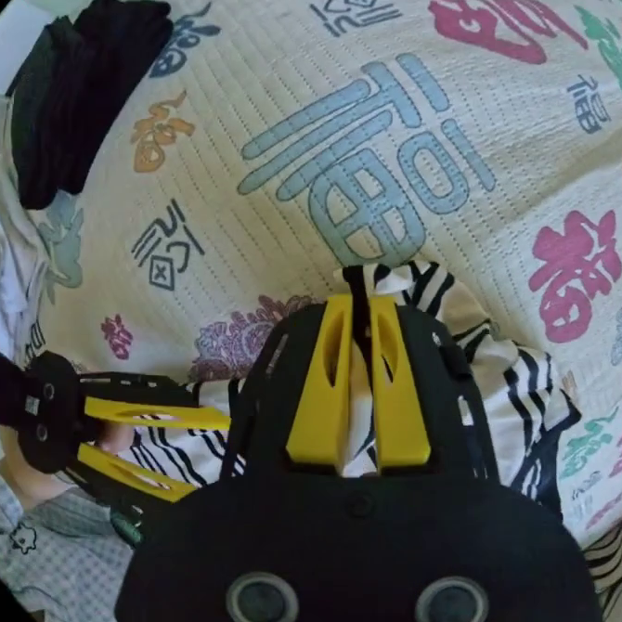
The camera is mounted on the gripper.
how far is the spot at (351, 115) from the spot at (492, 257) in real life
Just about 14.6 cm.

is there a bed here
Yes.

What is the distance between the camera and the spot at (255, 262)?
Maybe 18.4 cm.

